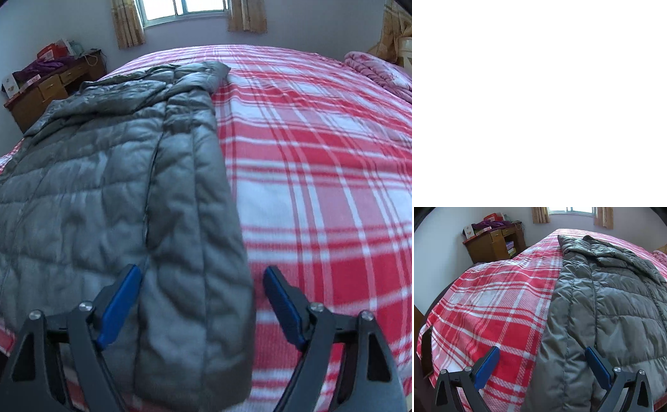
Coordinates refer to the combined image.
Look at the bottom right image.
1. What distance is there between the cluttered wooden desk at pixel <494, 245> and pixel <480, 297> (cm)? Just the number.
134.5
2. Of the cluttered wooden desk at pixel <494, 245> and pixel <535, 398>, which one is farther from the camera?
cluttered wooden desk at pixel <494, 245>
3. From the camera, how far is pixel <557, 254> (cm)? Just the number.
30.2
4. Is pixel <496, 380> more than 20 cm from where the picture was taken? Answer yes or no.
No
